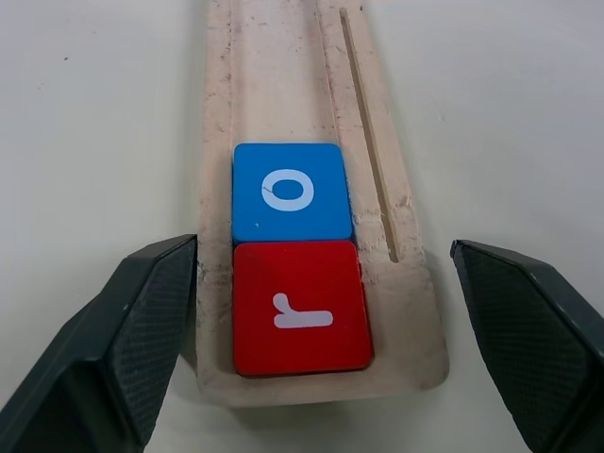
**Could you check which is nearer to the camera, the point at (413, 174) or the point at (127, 375)? Answer in a sentence.**
Out of the point at (413, 174) and the point at (127, 375), closest to the camera is the point at (127, 375).

**I'd like the distance from the camera to the point at (505, 365). Answer in a sentence.**
The estimated depth of the point at (505, 365) from the camera is 0.08 meters.

**If you measured straight from the point at (223, 299) to the point at (123, 427) with a ruler, what would you get? Answer in a sentence.**
In the real scene, the point at (223, 299) and the point at (123, 427) are separated by 0.03 meters, point to point.

**Is the point at (223, 299) at less than 0.14 meters from the camera? Answer yes or no.**
yes

